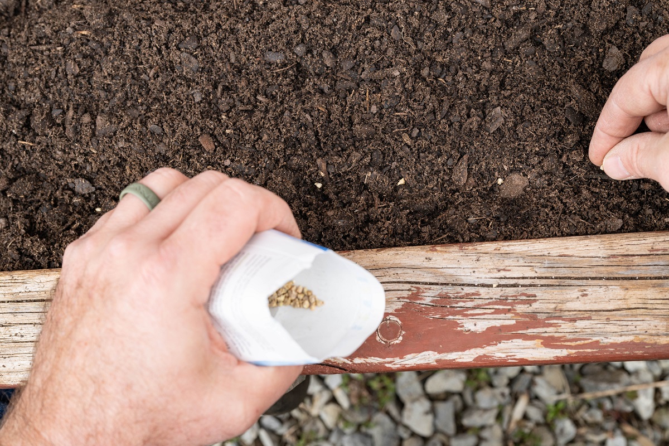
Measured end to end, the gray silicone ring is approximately 0.021m.
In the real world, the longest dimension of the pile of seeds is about 0.030m.
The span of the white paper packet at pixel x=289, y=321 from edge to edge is 0.091m.
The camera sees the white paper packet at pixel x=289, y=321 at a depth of 0.420m.
